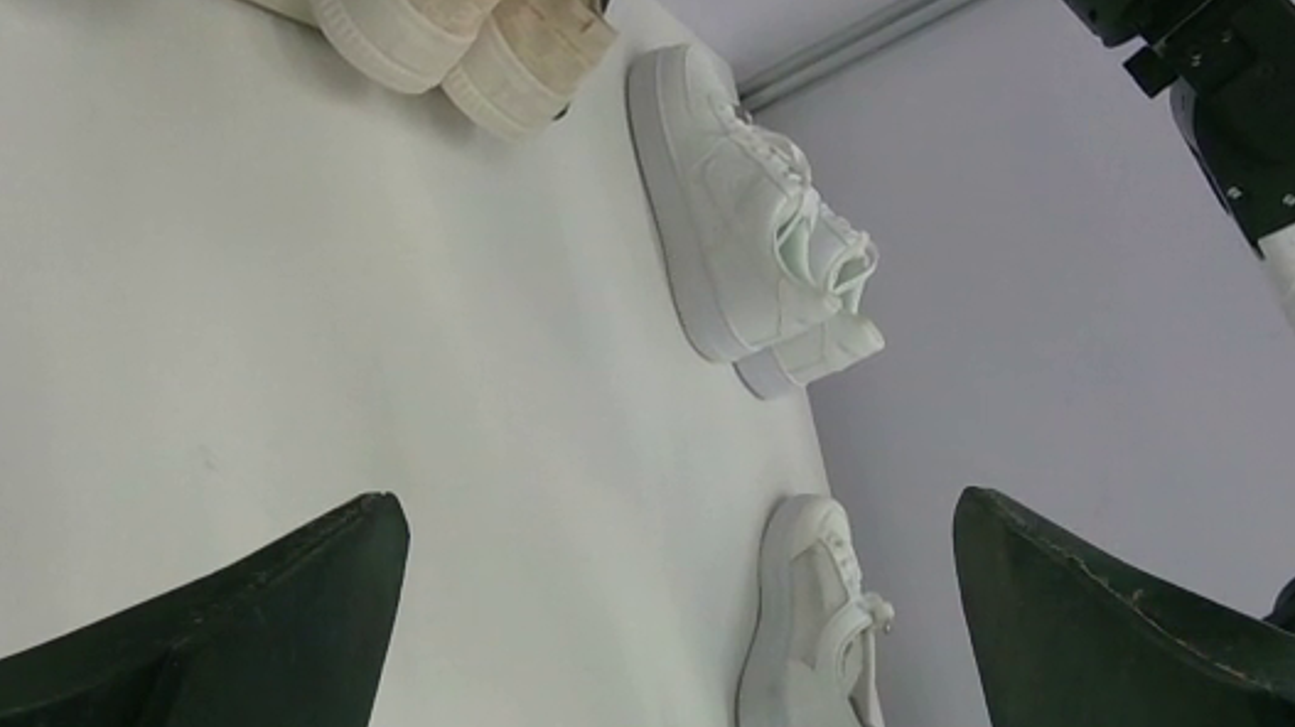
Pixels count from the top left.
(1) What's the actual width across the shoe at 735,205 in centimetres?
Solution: Roughly 12.2cm.
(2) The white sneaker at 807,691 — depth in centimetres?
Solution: Roughly 61.2cm.
